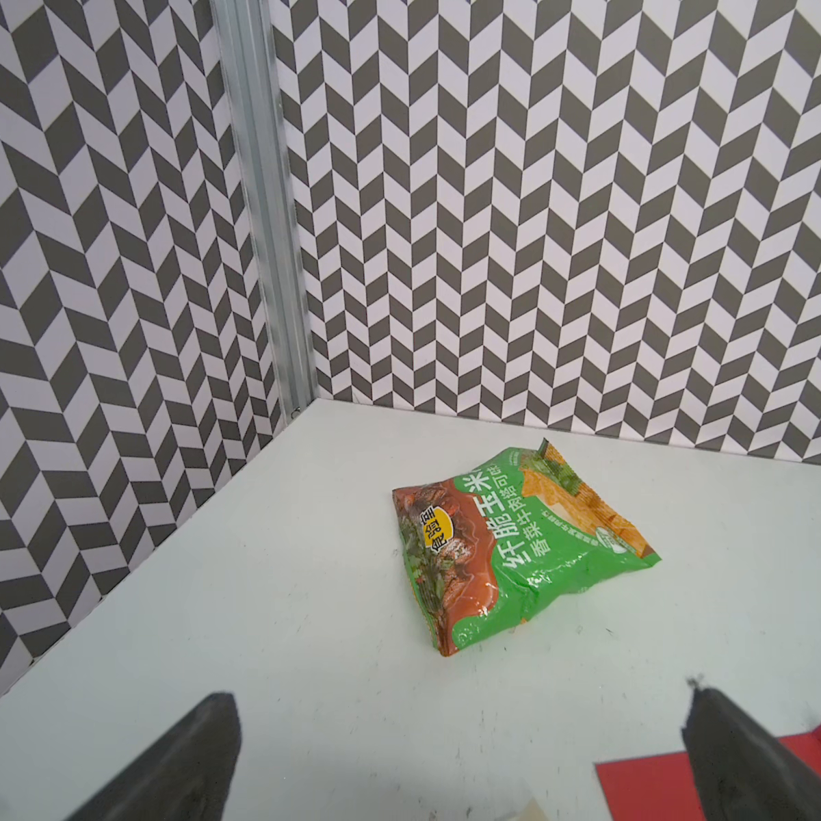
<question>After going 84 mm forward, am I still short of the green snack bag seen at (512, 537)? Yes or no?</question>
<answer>yes</answer>
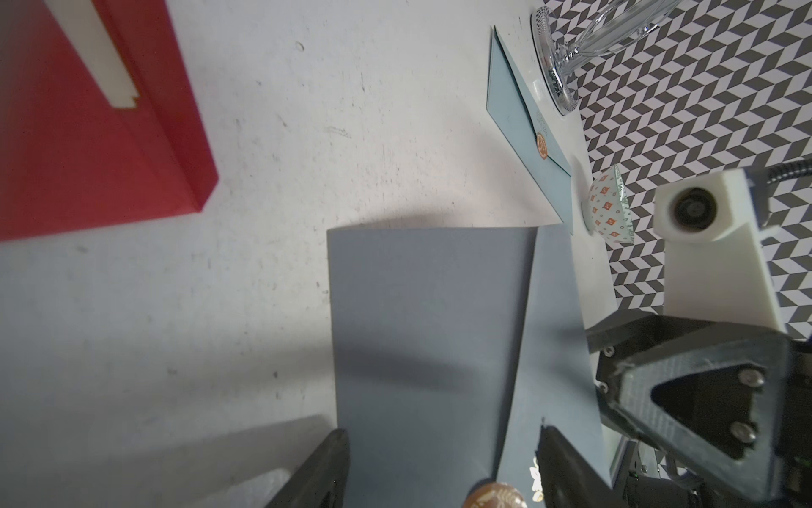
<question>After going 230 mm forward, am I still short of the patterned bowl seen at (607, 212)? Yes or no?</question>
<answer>yes</answer>
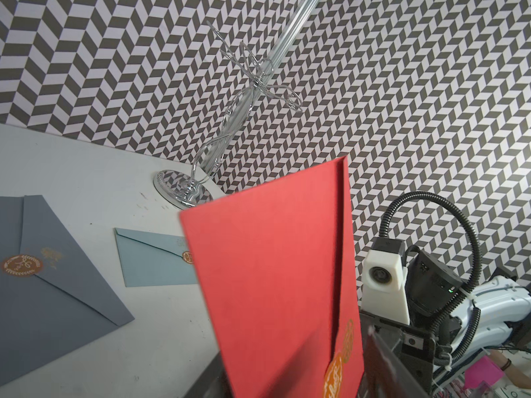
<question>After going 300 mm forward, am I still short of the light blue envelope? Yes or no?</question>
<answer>no</answer>
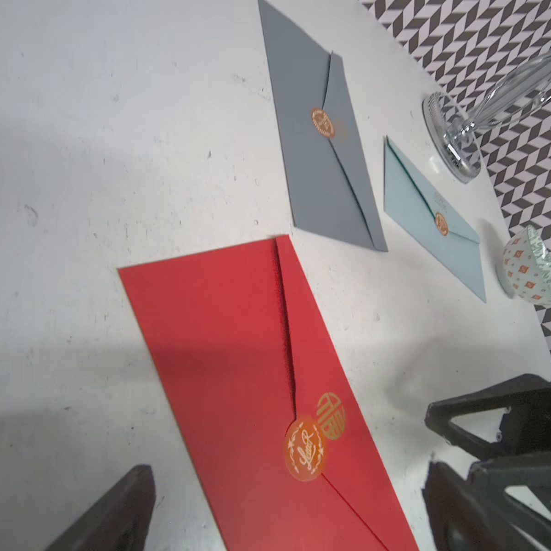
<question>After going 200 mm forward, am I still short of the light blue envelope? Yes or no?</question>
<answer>yes</answer>
